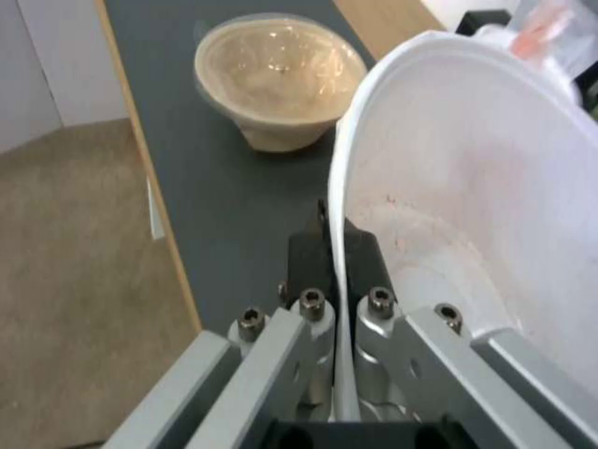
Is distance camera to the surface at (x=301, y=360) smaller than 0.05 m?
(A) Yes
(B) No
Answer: (B) No
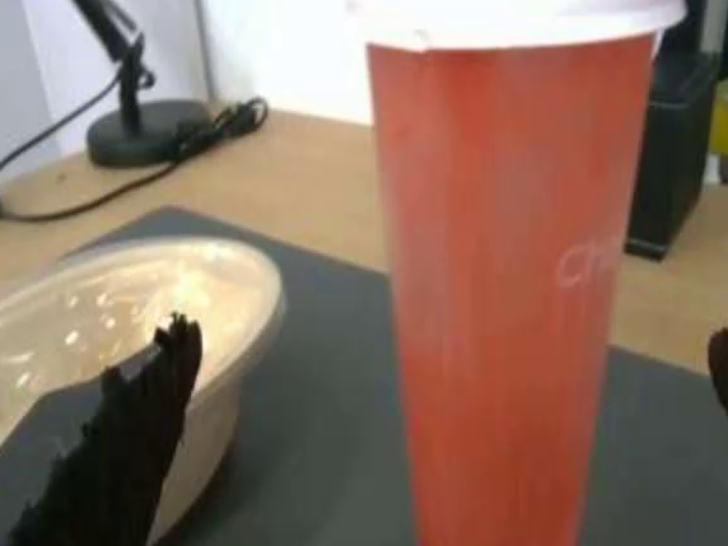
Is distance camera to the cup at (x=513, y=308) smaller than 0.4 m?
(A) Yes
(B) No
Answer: (A) Yes
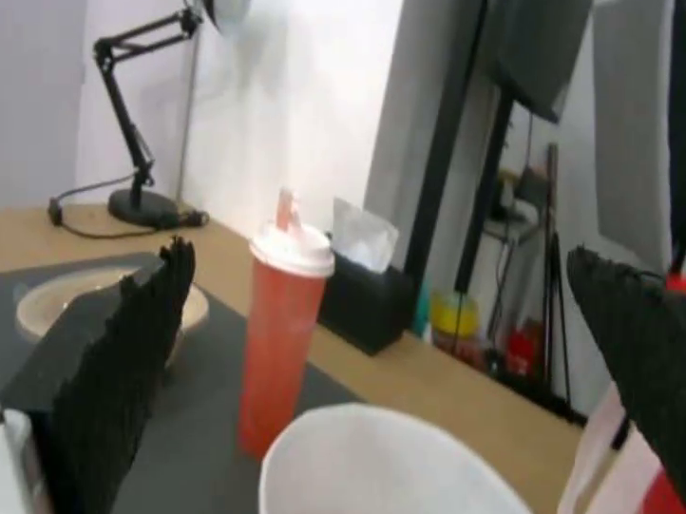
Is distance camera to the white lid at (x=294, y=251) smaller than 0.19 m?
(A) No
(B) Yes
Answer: (A) No
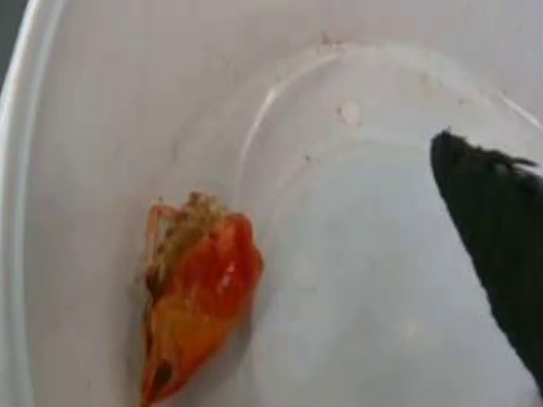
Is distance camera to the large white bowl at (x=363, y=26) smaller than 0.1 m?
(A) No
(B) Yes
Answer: (A) No
